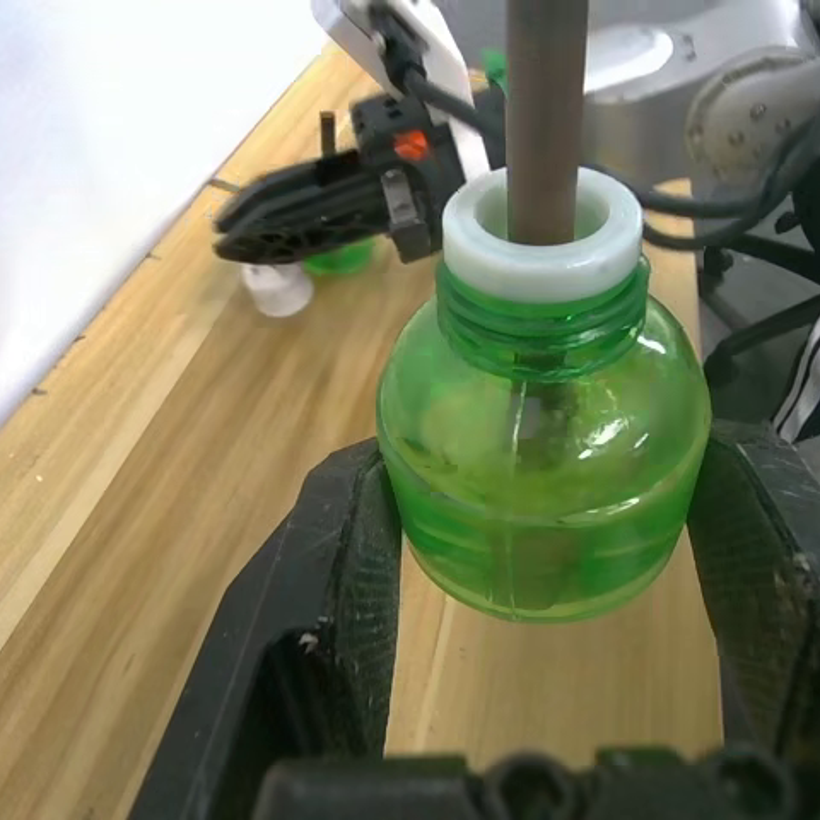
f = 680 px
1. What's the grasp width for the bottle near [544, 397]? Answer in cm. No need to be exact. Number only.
4
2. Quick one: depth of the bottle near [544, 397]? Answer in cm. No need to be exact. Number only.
7
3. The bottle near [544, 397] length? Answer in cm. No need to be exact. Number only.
6
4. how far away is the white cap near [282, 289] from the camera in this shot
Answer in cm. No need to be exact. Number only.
33
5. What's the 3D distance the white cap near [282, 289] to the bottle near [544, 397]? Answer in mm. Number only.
284
